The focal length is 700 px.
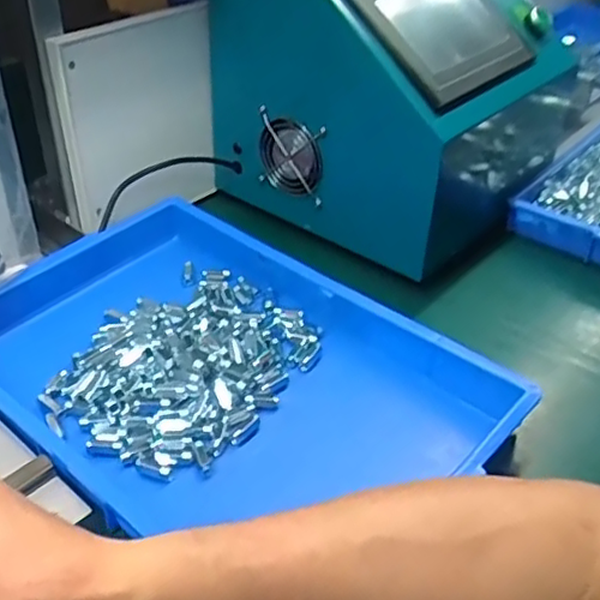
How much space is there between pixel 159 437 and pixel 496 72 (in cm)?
50.1

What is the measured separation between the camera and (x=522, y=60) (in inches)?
29.00

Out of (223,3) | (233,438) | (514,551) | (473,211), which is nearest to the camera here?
(514,551)

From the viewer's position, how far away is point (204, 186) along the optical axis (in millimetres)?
853

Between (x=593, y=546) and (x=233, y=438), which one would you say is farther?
(x=233, y=438)

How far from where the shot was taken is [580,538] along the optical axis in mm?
321

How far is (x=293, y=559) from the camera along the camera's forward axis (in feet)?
1.063

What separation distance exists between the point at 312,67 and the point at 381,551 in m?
0.478

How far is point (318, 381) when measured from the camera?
0.593 m

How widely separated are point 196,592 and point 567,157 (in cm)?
74.0

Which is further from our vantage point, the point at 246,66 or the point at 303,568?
the point at 246,66

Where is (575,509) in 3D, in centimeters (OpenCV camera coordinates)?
(12.8, 9.8, 33.4)

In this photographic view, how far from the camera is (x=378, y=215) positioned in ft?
2.264

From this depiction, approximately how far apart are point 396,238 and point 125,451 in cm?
33.2

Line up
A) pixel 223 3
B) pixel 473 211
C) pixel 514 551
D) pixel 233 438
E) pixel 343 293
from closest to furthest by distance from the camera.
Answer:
pixel 514 551, pixel 233 438, pixel 343 293, pixel 223 3, pixel 473 211

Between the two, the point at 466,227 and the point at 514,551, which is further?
the point at 466,227

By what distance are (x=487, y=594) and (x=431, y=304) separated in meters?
0.401

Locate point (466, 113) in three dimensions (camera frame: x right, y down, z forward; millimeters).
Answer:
(178, -200, 749)

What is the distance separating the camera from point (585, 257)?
75.9cm

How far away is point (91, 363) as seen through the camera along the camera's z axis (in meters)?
0.580

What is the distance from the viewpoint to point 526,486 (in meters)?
0.344

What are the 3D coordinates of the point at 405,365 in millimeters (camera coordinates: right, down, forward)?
(89, 55, 599)

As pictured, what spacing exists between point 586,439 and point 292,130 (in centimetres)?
39.8
